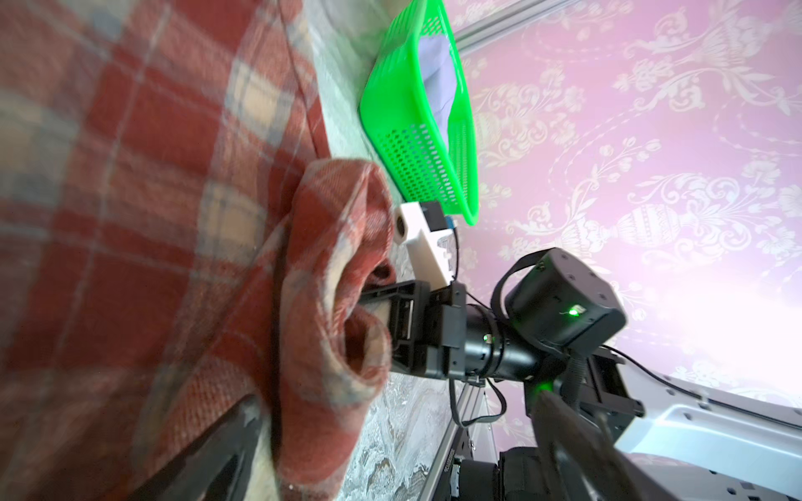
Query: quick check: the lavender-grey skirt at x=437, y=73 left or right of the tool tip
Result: right
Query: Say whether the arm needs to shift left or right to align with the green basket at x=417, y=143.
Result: right
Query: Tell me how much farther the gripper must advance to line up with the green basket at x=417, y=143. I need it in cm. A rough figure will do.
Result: 30 centimetres
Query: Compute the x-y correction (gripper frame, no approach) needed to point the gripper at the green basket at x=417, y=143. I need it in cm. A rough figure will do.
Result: right 2 centimetres and up 4 centimetres
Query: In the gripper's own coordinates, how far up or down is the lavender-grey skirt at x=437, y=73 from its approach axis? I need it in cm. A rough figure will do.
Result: up 11 centimetres
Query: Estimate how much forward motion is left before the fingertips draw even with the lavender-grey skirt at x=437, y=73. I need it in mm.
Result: 381 millimetres
